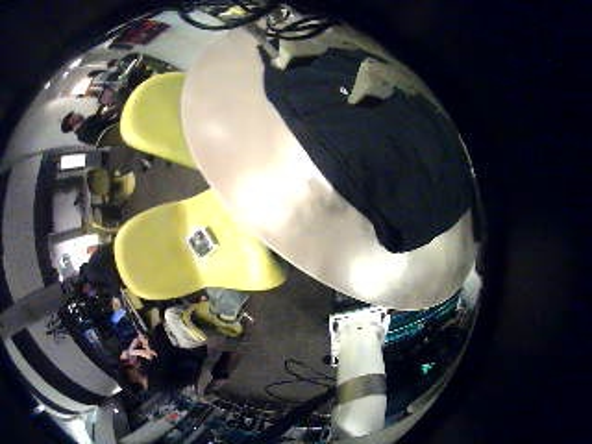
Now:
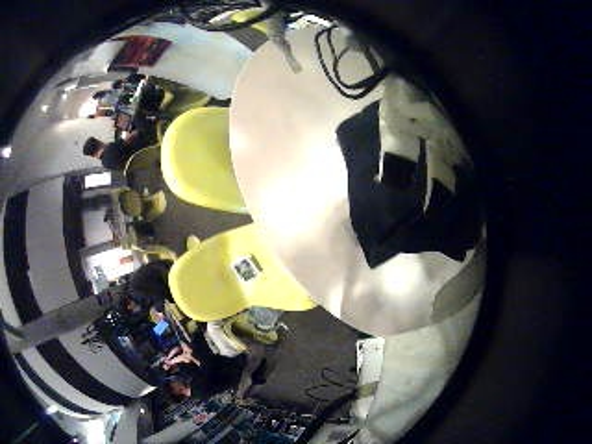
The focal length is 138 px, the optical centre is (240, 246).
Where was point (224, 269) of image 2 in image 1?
[177, 241]
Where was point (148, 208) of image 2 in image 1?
[117, 189]
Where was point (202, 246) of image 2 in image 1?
[153, 214]
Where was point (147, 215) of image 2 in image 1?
[114, 196]
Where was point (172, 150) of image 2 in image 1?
[134, 106]
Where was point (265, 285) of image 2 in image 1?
[222, 261]
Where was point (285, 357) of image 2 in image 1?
[250, 350]
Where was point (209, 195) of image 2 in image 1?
[159, 142]
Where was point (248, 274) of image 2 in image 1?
[204, 249]
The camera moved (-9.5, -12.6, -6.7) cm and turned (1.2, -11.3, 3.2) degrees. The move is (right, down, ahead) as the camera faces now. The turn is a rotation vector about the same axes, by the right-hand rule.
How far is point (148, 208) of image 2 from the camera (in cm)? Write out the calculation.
Same point in image 1: (117, 189)
Lens distortion: too large to triangulate
Depth by eye: about 215.6 cm
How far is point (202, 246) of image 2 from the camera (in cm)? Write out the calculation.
Same point in image 1: (153, 214)
Lens distortion: too large to triangulate
Depth by eye: about 70.0 cm
